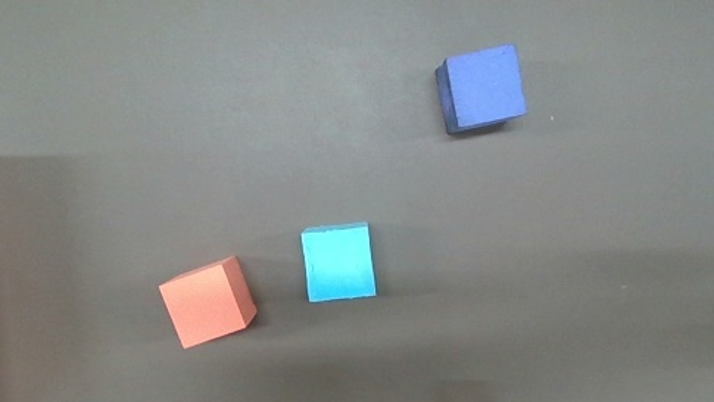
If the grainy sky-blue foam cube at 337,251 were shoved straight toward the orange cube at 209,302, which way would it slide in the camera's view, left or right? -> left
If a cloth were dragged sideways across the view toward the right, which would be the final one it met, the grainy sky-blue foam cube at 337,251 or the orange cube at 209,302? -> the grainy sky-blue foam cube
